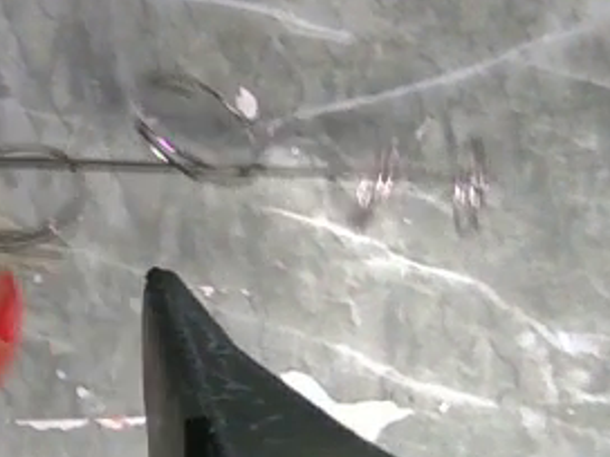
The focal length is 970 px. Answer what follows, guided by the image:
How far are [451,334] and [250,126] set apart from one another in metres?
0.074

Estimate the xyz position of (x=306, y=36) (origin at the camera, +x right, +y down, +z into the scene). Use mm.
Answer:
(0, -51, 260)

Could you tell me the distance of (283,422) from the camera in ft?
0.295

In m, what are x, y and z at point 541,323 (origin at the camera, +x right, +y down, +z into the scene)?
(0.055, 0.022, 0.250)

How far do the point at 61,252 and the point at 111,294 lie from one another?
0.020 metres

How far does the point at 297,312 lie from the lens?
0.264 metres

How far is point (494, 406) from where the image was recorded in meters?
0.254

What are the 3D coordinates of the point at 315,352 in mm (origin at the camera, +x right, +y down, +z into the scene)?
(1, 33, 263)

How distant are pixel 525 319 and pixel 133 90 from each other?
0.119m

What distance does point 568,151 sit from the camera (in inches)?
9.70

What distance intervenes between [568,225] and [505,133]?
2.6 cm

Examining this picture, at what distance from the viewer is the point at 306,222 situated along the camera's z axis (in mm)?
262

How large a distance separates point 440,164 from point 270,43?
5.5 centimetres

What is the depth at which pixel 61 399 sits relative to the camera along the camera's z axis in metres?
0.283

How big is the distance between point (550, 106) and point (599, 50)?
0.017 meters

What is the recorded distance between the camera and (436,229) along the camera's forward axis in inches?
10.02

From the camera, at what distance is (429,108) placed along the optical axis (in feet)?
0.831

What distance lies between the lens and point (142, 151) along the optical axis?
0.273 metres
